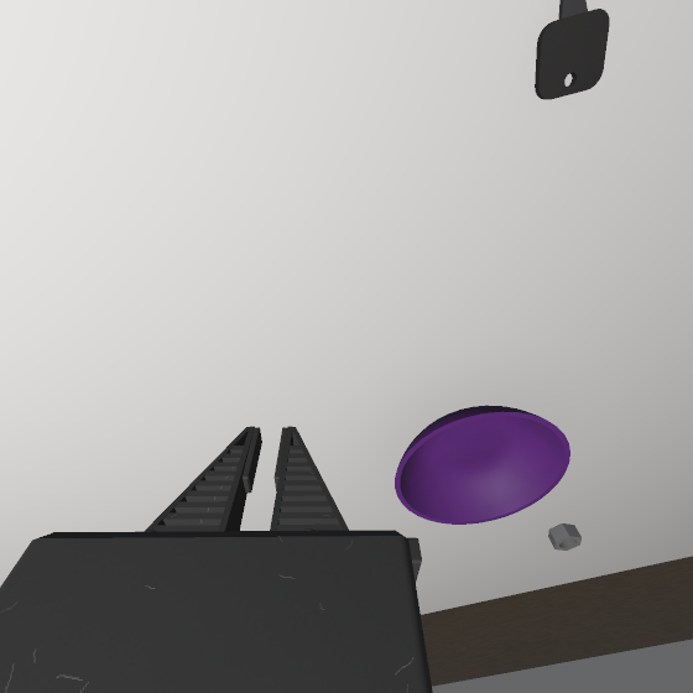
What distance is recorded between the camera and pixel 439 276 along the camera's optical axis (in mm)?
164

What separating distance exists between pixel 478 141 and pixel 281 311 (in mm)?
104

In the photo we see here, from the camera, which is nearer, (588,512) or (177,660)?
(177,660)

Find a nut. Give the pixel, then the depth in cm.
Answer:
(564, 537), 27.5 cm

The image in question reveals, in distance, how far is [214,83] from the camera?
12.2cm

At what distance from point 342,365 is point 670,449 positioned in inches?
8.91

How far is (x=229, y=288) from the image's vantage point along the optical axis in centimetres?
16.3

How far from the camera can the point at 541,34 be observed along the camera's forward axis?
0.387 feet

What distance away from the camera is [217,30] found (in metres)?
0.12

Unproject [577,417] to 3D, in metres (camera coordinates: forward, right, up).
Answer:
(0.219, 0.137, -0.042)

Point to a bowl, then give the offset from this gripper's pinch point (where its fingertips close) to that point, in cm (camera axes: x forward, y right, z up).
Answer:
(480, 465), offset (10.3, 11.1, -4.4)

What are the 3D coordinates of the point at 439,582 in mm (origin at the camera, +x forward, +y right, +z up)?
(327, 83, -210)

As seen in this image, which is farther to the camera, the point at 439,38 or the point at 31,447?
the point at 31,447

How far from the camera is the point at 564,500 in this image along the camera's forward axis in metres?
0.27

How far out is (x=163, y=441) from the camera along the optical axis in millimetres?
213

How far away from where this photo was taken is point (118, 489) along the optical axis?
0.23m

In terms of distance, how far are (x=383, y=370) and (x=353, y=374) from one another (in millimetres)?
16

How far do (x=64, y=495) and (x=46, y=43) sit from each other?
24.2cm

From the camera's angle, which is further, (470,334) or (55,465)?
(55,465)
